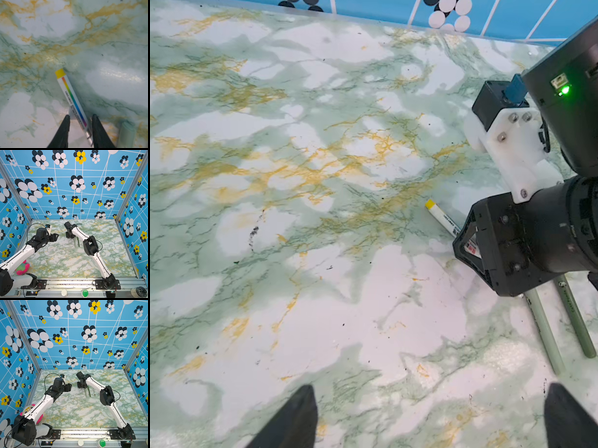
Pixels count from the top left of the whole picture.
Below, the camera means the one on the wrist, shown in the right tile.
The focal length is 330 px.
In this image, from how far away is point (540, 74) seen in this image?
0.14m

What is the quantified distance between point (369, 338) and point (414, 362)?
0.04 meters

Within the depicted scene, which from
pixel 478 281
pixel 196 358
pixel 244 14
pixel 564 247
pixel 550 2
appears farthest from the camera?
pixel 550 2

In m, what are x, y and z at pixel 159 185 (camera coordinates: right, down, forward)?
(-0.169, -0.031, 0.299)

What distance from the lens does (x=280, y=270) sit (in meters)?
0.29

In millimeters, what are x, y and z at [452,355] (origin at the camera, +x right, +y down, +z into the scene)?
(71, 106, 280)

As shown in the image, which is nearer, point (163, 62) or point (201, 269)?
point (201, 269)

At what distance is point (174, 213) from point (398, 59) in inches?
11.14

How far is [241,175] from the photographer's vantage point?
313 millimetres

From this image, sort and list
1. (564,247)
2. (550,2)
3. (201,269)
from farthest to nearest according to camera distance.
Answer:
(550,2) → (201,269) → (564,247)

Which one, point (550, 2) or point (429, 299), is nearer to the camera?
point (429, 299)

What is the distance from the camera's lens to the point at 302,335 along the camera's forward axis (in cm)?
27.1

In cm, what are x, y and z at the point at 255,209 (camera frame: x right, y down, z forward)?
(-9.7, -1.2, 30.3)

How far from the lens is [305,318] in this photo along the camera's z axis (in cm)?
27.6

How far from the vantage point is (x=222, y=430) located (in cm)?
24.4

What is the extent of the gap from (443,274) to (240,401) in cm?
18.1

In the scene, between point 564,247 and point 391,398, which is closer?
point 564,247

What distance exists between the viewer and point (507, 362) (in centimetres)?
28.4

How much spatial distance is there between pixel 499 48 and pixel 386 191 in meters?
0.29

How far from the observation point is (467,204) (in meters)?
0.34

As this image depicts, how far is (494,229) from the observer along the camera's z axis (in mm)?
209

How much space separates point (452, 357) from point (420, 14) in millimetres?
420
